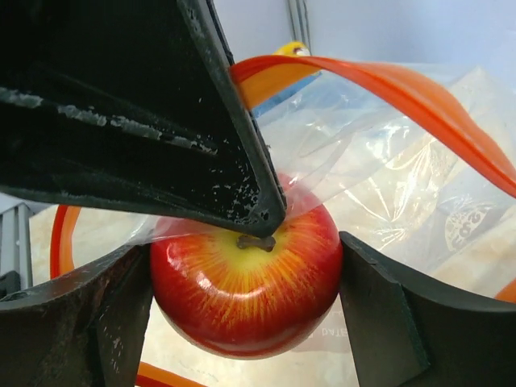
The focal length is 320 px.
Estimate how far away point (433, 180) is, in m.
0.401
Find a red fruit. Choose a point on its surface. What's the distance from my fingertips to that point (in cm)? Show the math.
Where the fingertips would meet: at (250, 238), depth ~ 14.9 cm
Red fruit: at (250, 302), depth ~ 10.1 cm
Ahead = object depth - fingertip depth = 10.1 - 14.9 = -4.8 cm
Right of the fingertips ~ 0.1 cm
Down from the fingertips ~ 1.4 cm
Distance = sqrt(ahead**2 + right**2 + down**2) = sqrt((-4.8)**2 + 0.1**2 + 1.4**2) = 5.0 cm
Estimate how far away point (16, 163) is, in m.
0.070
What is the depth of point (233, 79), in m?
0.076
